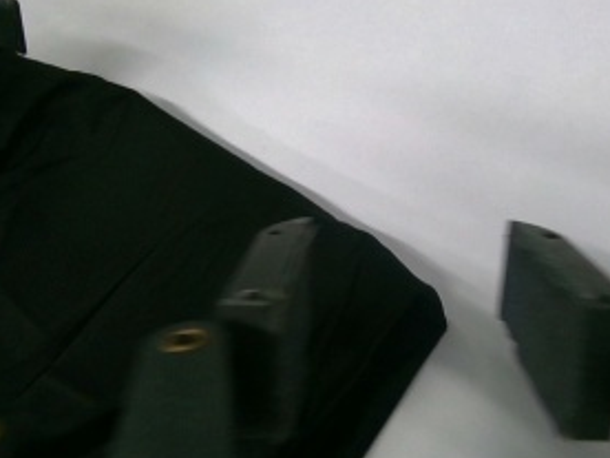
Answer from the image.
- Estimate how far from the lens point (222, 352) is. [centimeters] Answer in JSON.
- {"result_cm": 6.5}
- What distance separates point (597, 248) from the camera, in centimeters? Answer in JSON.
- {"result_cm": 12.1}
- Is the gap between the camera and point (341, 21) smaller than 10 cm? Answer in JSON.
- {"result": false}
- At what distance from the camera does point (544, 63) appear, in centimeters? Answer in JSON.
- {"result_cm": 15.6}
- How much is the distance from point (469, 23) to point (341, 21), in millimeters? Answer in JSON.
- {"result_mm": 58}
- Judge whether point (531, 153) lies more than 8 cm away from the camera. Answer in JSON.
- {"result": true}
